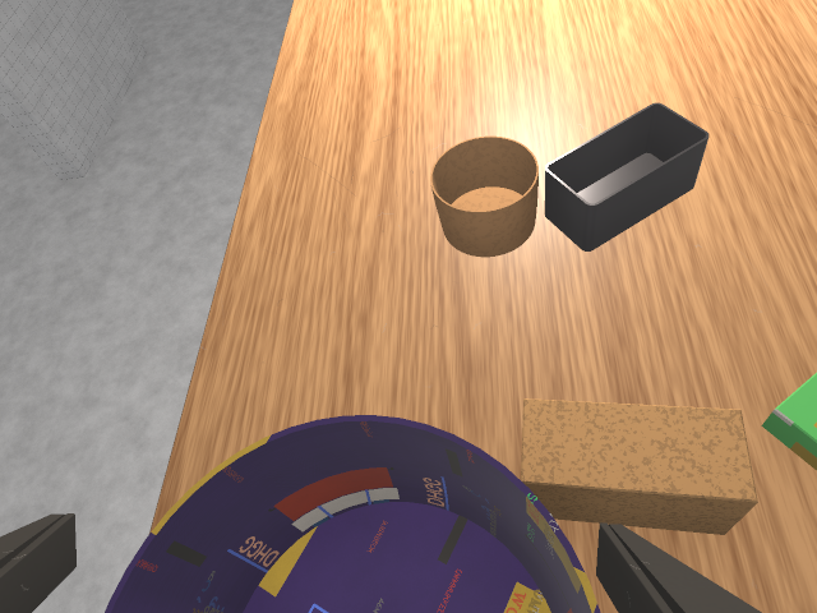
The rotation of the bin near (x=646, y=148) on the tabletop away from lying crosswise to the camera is 30 degrees.
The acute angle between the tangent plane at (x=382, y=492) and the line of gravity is 9 degrees.
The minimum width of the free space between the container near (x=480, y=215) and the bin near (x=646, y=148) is 0.2 inches.
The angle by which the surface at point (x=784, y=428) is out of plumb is 0 degrees.
